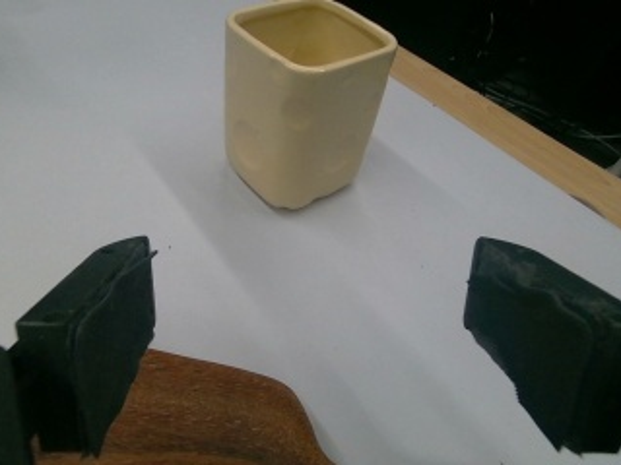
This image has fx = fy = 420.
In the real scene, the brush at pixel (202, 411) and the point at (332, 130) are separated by 16.8 cm, point to point.
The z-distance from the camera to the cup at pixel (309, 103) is 22.7 cm.
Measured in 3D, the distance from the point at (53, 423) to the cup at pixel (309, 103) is 19.6 cm.
